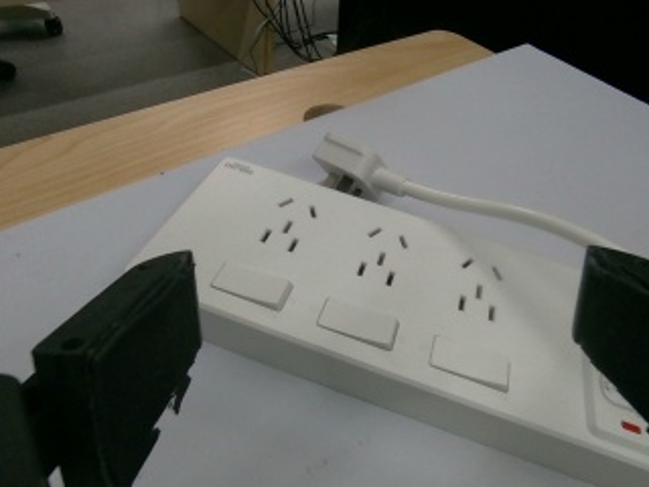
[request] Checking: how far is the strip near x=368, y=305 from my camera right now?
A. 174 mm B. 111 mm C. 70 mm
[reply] A
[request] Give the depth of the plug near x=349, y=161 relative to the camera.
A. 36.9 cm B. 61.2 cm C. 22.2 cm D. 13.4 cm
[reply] C
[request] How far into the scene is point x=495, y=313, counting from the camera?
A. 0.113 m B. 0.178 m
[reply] B
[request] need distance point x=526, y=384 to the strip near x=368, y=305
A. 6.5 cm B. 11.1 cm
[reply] A
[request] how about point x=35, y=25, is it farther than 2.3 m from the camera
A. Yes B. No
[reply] B
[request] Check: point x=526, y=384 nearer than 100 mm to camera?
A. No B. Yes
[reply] A
